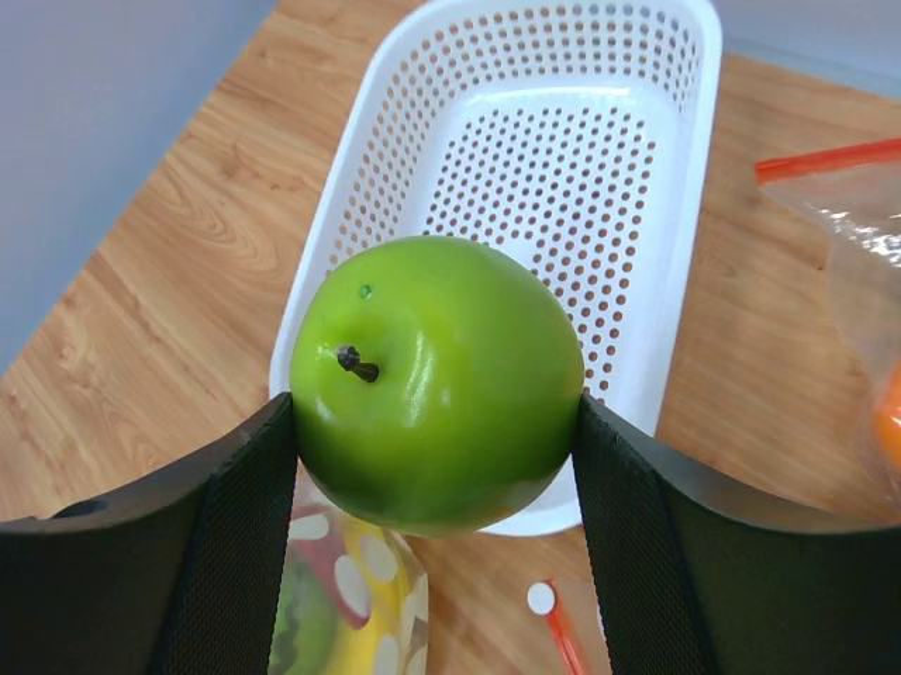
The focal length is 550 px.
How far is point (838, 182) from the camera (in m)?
0.26
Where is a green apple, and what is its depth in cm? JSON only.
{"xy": [439, 369], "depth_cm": 11.5}
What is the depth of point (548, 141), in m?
0.42
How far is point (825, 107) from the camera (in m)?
0.36
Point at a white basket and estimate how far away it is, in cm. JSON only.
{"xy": [537, 130], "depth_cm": 43.0}
